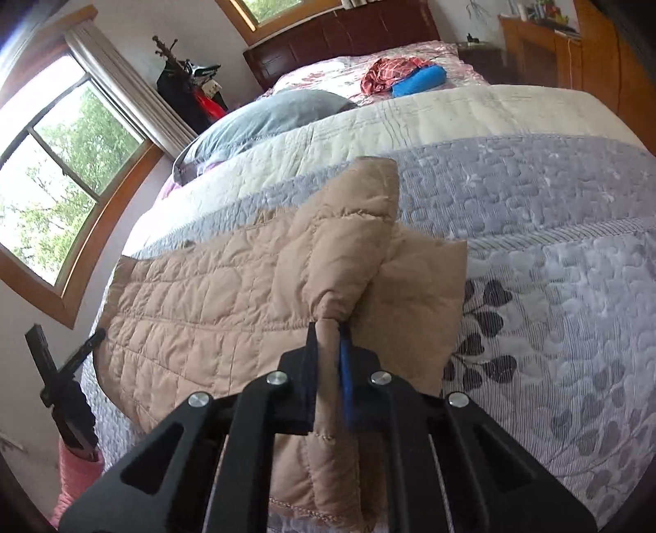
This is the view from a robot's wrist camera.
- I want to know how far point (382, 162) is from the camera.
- Approx. 6.3 in
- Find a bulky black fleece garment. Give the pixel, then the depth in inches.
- Not visible
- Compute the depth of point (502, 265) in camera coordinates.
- Approx. 6.7 in
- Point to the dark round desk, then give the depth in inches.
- Dark round desk not visible
